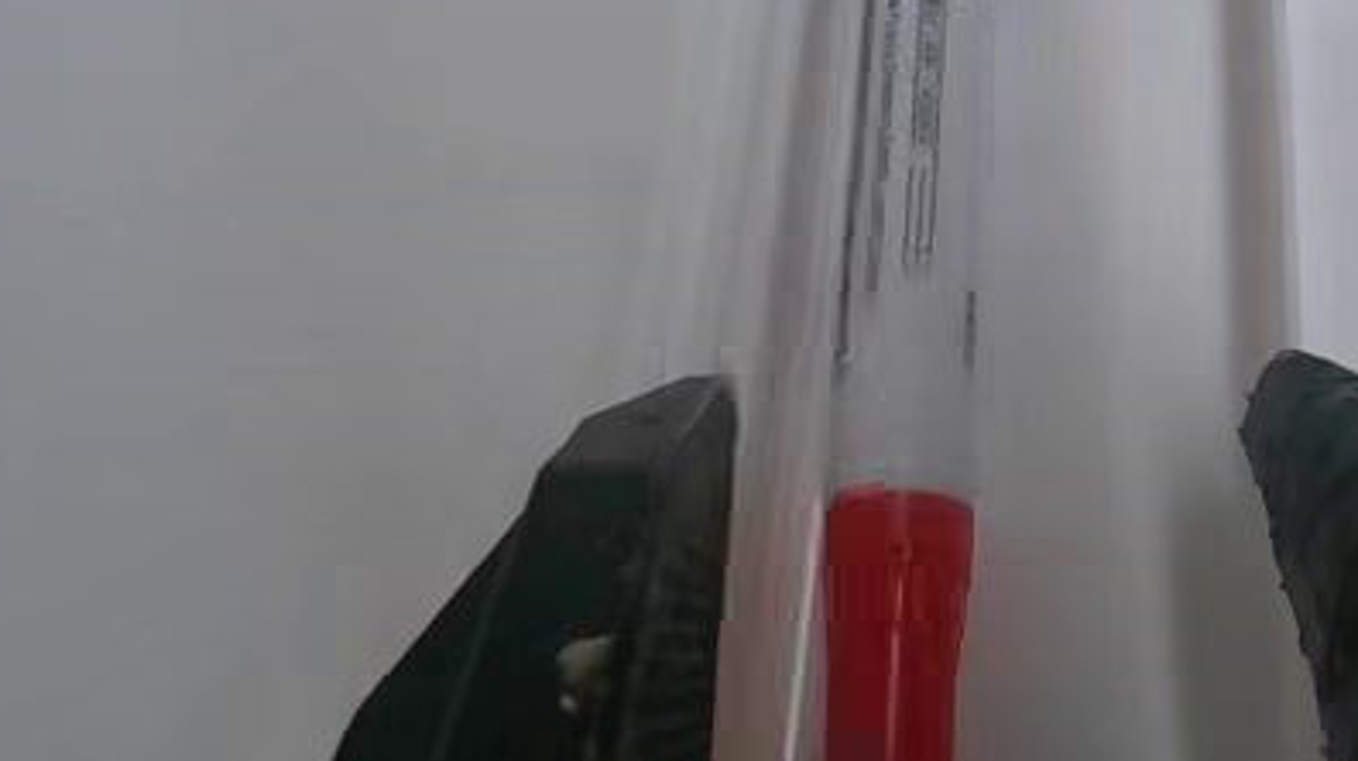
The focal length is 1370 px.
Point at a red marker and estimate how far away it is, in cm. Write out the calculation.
Pixel: (913, 382)
Opposite edges: (840, 283), (977, 290)
Span in the image = √((977 − 840)² + (290 − 283)²) = 137 px
True span ≈ 1.3 cm
Depth = focal length × true span ÷ span in the image = 1370 × 1.3 ÷ 137 = 13.0 cm
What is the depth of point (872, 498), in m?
0.123
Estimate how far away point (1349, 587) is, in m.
0.088
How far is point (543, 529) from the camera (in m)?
0.076
